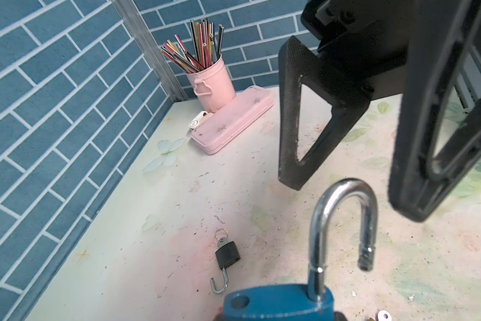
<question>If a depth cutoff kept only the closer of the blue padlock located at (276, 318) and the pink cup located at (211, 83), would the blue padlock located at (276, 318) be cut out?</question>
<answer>No</answer>
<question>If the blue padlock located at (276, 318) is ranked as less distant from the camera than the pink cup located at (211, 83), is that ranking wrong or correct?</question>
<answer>Correct</answer>
